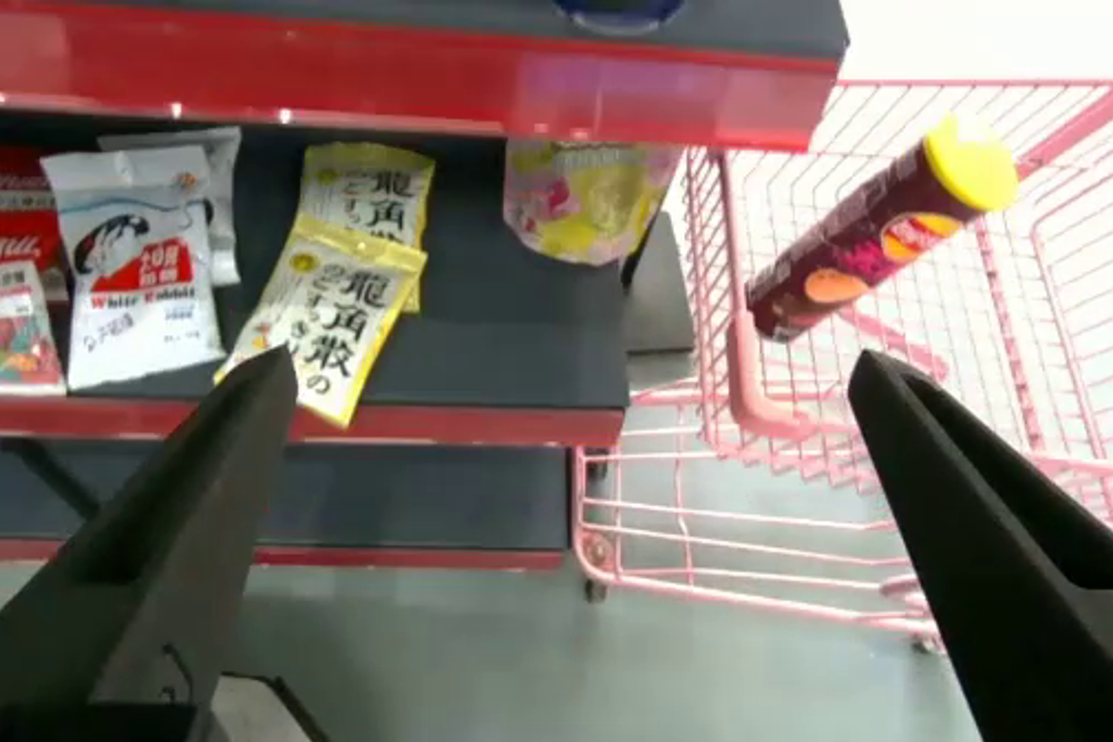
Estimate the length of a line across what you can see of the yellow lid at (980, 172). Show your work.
True span ≈ 6.7 cm
Opposite edges: (938, 124), (1009, 206)
Span in the image = √((1009 − 938)² + (206 − 124)²) = 108 px
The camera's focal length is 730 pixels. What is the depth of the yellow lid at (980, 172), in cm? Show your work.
Distance from the camera = focal length × true span / span in the image = 730 × 6.7 / 108 = 45.3 cm
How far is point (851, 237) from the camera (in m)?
0.507
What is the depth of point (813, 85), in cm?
30.3
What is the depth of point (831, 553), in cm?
118.1
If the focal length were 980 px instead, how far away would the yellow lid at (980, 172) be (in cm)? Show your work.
Distance from the camera = focal length × true span / span in the image = 980 × 6.7 / 108 = 60.8 cm
